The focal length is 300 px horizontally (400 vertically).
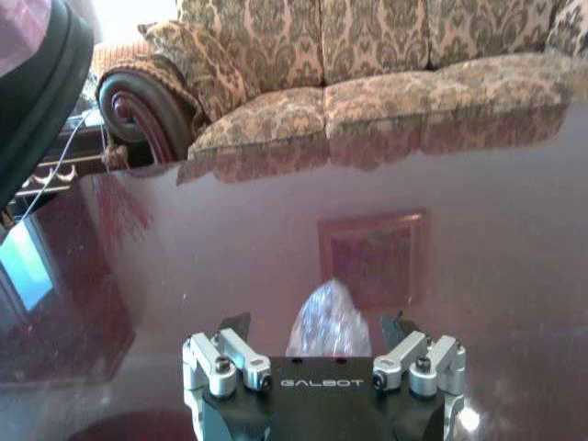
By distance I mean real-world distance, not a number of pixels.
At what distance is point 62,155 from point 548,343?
5.244ft

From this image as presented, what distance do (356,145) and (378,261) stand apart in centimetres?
36.5

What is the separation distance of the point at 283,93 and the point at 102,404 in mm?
1405

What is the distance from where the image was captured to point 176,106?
116.8 centimetres

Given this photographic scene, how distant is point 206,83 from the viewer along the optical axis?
1.24 meters

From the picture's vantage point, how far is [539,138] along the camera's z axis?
1.884 feet

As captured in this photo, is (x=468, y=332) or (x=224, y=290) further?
(x=224, y=290)

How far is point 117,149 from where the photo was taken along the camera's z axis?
122.8cm

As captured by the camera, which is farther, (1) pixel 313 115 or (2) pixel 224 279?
(1) pixel 313 115

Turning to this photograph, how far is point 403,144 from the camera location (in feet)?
2.12

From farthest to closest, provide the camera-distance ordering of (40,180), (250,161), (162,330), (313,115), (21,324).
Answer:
(40,180)
(313,115)
(250,161)
(21,324)
(162,330)

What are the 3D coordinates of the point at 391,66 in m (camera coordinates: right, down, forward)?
(0.487, -0.616, 1.544)

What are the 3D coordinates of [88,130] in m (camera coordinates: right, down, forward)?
(-0.901, -0.304, 1.276)

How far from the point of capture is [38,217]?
0.62 m

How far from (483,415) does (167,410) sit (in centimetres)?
25.1

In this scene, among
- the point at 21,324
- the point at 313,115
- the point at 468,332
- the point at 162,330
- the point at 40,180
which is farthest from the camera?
the point at 40,180

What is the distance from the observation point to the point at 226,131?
1.16 metres

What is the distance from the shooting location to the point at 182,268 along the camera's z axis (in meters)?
0.41

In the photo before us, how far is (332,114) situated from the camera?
113.8 centimetres

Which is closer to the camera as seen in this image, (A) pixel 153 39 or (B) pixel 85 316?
(B) pixel 85 316

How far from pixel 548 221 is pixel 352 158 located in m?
0.34

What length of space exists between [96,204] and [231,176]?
0.29 m

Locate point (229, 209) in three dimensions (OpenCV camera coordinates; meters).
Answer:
(-0.121, -0.020, 0.527)
